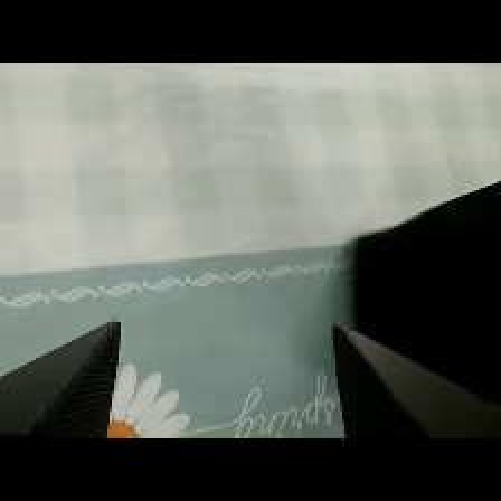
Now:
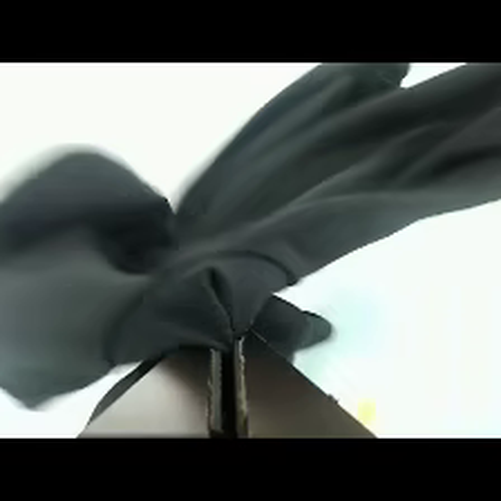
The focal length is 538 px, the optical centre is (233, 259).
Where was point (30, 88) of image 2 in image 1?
out of view
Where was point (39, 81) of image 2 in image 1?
out of view
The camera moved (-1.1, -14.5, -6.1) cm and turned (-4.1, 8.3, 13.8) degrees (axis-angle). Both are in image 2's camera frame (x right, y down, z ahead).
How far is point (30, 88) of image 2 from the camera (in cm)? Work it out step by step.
Match in image 1: out of view, so can't triangulate
Estimated depth ≈ 51.3 cm
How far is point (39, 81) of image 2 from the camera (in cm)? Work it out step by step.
Match in image 1: out of view, so can't triangulate
Estimated depth ≈ 51.9 cm
